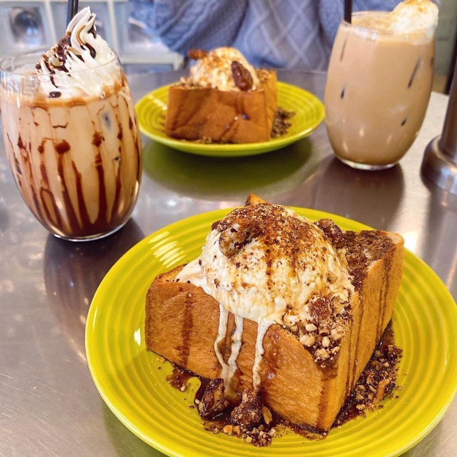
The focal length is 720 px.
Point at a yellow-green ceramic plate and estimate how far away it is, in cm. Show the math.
Pixel: (286, 101)
Edges: (140, 127), (323, 117)
Apparent size = √((323 − 140)² + (127 − 117)²) = 183 px
True size ≈ 16.5 cm
Depth = focal length × true size ÷ apparent size = 720 × 16.5 ÷ 183 = 64.9 cm
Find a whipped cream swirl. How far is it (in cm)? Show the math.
Pixel: (78, 61)
Edges: (57, 97), (94, 14)
Apparent size = √((94 − 57)² + (97 − 14)²) = 91 px
True size ≈ 5.6 cm
Depth = focal length × true size ÷ apparent size = 720 × 5.6 ÷ 91 = 44.3 cm
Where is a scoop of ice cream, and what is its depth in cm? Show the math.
Pixel: (270, 265)
Edges: (186, 265), (349, 276)
Apparent size = √((349 − 186)² + (276 − 265)²) = 163 px
True size ≈ 8.6 cm
Depth = focal length × true size ÷ apparent size = 720 × 8.6 ÷ 163 = 38.0 cm
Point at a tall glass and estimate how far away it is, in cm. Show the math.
Pixel: (376, 91)
Edges: (365, 169), (386, 13)
Apparent size = √((386 − 365)² + (169 − 13)²) = 157 px
True size ≈ 12.0 cm
Depth = focal length × true size ÷ apparent size = 720 × 12.0 ÷ 157 = 55.0 cm
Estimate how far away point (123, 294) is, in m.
0.433
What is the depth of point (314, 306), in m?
0.378
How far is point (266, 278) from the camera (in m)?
0.374
